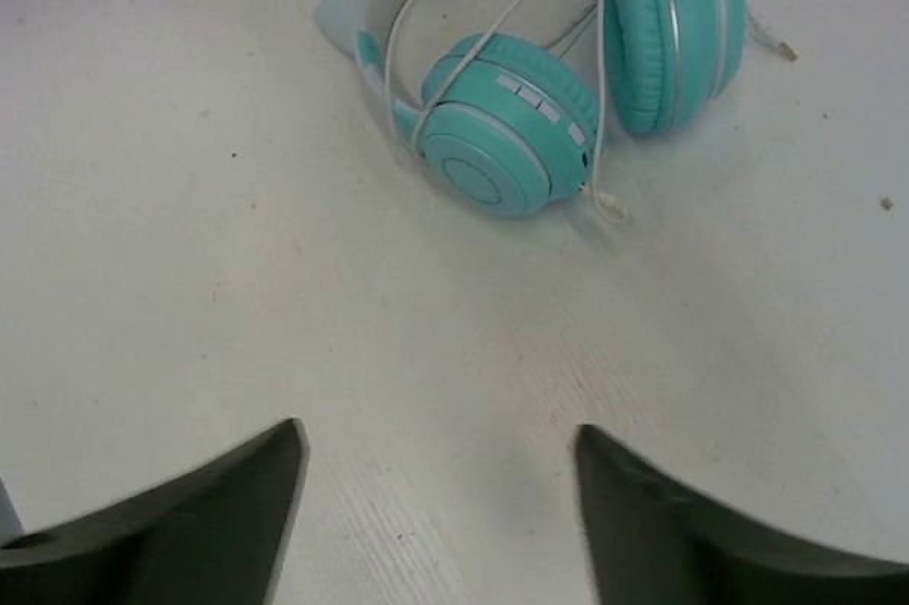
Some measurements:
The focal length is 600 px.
Q1. How far apart are the jaw tips and the headphones at pixel (509, 137)? (Unit: millimeters) No need to be exact. Format: JSON
A1. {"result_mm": 160}

